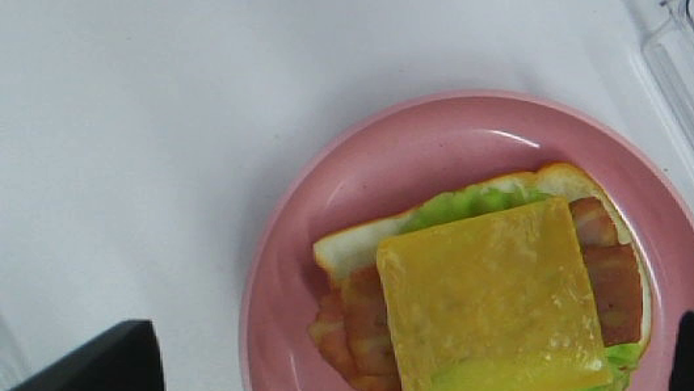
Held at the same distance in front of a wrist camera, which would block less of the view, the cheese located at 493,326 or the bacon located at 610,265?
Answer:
the bacon
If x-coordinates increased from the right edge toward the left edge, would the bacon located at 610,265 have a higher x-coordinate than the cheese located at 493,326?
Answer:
no
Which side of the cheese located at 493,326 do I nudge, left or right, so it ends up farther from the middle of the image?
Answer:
left
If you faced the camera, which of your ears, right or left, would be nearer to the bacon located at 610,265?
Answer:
left
